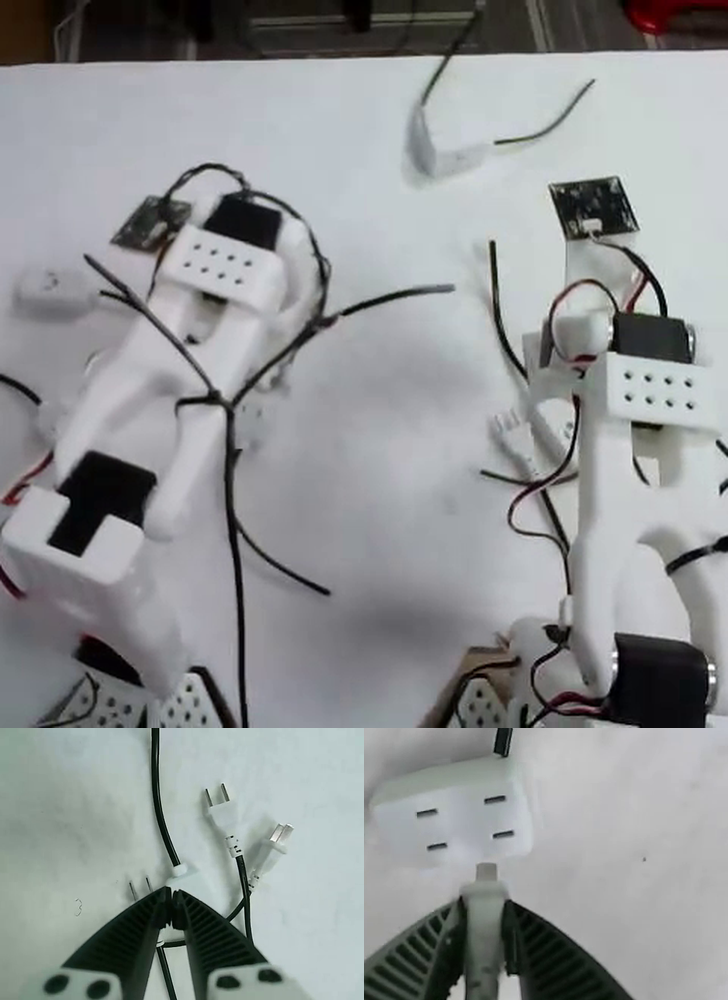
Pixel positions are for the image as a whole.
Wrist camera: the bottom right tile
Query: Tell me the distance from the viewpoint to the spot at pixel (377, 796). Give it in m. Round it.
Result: about 0.16 m
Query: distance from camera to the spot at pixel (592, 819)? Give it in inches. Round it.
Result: about 7 in
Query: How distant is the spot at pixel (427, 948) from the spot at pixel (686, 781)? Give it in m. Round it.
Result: about 0.12 m
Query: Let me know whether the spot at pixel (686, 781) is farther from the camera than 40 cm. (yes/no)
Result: no
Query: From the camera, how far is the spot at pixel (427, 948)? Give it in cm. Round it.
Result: about 11 cm
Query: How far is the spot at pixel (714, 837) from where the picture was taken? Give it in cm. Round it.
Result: about 19 cm
